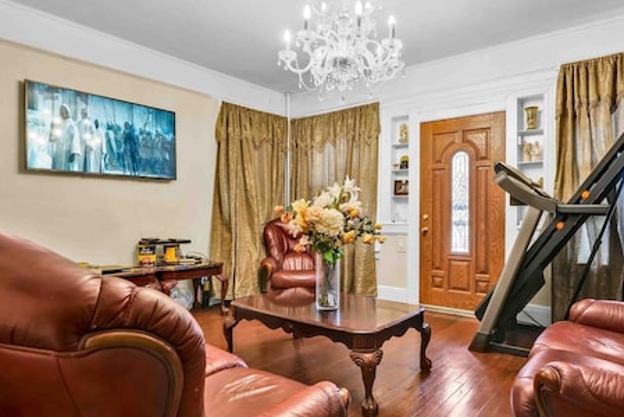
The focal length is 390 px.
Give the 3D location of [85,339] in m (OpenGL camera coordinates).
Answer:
(-0.42, -0.25, -0.81)

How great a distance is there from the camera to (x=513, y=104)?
373 cm

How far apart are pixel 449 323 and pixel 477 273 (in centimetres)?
62

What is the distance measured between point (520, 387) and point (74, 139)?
3970 mm

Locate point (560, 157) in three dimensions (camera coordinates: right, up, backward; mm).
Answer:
(2279, 465, -3355)

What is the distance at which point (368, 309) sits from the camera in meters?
2.65

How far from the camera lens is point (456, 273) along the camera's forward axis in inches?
164

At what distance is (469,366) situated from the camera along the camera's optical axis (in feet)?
8.80

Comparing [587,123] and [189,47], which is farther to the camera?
[189,47]

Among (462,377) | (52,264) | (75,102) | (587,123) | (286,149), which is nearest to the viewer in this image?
(52,264)

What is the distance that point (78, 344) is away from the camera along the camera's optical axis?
806mm

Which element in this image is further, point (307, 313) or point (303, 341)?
point (303, 341)

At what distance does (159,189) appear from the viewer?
4465 millimetres

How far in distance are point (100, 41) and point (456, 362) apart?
422 cm

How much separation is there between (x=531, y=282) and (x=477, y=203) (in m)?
1.29

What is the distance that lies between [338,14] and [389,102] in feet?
6.95

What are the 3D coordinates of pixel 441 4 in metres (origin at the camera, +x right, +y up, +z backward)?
(1.07, 1.67, -3.15)

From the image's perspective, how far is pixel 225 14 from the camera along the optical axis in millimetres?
3517

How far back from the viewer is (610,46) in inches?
126

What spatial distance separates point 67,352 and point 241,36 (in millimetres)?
3680

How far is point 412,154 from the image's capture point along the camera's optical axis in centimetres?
454

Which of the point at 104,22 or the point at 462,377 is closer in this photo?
the point at 462,377

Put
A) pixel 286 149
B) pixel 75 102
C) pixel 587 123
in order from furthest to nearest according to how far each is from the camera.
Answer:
1. pixel 286 149
2. pixel 75 102
3. pixel 587 123
